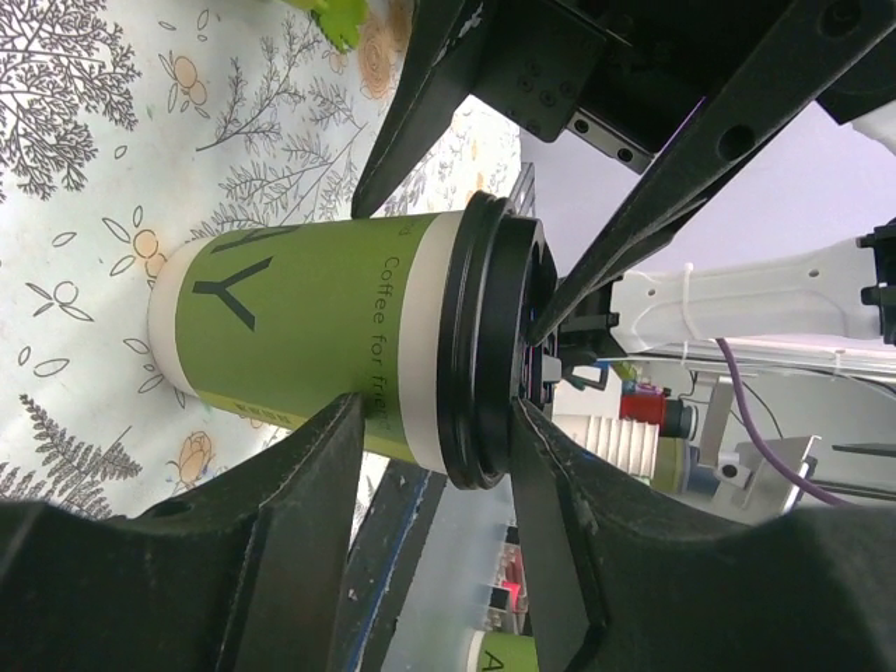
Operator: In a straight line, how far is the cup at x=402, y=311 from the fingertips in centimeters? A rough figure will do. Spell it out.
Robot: three centimetres
